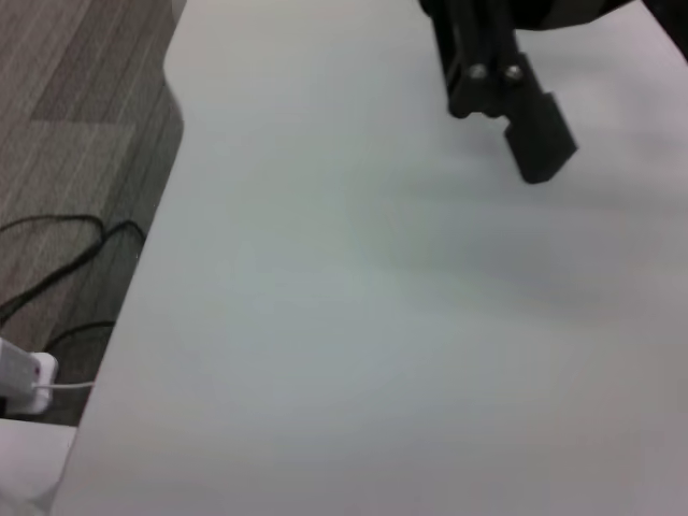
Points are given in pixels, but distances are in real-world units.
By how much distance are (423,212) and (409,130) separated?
4.9cm

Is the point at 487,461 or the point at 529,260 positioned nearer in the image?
the point at 487,461

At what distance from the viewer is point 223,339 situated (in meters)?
0.25

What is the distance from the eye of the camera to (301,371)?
9.44 inches

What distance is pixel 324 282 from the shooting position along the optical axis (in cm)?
26.1

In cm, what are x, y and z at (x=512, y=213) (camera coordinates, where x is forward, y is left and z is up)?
(27.7, -6.9, 2.0)

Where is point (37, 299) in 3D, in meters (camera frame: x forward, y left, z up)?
(0.786, 0.375, -0.048)

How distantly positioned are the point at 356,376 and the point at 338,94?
15.2 cm

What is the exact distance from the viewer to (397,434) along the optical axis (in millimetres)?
225

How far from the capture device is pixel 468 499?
0.696ft

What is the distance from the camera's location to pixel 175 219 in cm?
28.3

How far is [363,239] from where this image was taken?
27.3 cm

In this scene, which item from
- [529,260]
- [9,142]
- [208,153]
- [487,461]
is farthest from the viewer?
[9,142]

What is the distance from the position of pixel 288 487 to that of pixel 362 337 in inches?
2.38

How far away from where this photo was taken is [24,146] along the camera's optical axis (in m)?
0.93

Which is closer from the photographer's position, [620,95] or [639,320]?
[639,320]

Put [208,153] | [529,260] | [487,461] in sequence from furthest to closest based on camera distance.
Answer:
[208,153], [529,260], [487,461]

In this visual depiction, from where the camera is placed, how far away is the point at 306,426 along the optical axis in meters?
0.23

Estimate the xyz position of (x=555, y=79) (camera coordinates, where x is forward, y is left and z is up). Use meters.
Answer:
(0.322, -0.100, 0.089)

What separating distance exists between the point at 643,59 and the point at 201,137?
0.22m

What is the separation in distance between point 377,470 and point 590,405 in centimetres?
7.7

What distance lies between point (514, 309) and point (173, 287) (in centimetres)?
13.5

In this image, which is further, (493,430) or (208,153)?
(208,153)
